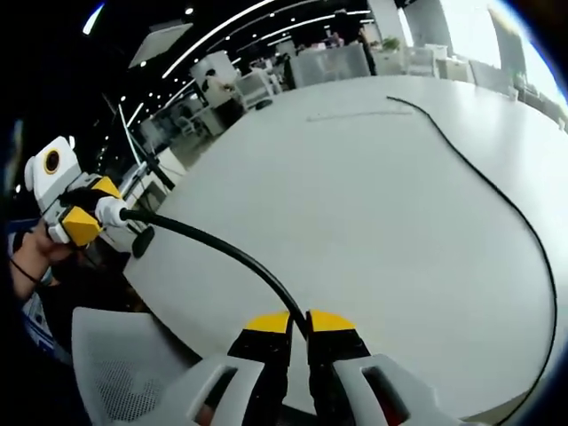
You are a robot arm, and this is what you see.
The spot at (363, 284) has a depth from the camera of 0.17 m.
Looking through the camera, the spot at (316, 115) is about 0.50 m away.
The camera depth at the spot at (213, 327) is 0.20 m.
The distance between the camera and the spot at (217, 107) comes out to 2.97 m.
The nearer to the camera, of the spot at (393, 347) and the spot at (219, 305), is the spot at (393, 347).
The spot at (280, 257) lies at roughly 0.23 m from the camera.
